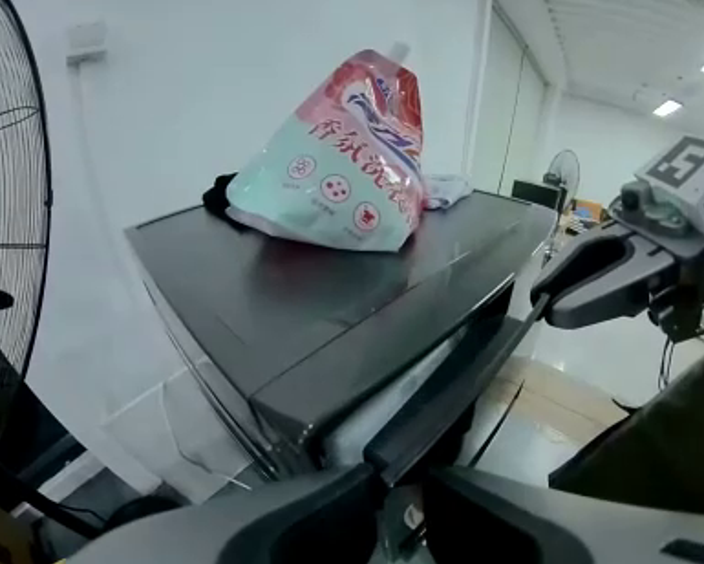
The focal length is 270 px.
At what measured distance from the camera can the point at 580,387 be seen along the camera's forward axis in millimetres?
1345

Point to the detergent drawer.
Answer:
(443,387)

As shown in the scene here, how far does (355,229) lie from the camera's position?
0.227 m

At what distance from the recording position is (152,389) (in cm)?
53.7

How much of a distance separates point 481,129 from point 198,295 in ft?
8.595

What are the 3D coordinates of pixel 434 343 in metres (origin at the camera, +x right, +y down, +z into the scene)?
(0.044, 0.032, 0.140)

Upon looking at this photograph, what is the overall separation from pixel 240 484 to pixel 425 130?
5.694 ft

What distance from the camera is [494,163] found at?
2.592m

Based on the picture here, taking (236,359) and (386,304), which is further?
(386,304)

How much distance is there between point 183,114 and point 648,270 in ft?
2.854

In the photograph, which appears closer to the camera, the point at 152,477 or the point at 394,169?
the point at 394,169

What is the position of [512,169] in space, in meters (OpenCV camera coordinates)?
(1.994, -1.522, 3.127)

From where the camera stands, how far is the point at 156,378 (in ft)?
1.803

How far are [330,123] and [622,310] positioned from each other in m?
0.277

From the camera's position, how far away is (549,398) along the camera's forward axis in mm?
1299

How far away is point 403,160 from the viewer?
266 millimetres

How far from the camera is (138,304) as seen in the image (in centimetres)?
54.8

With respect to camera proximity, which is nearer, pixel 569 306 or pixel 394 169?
pixel 569 306
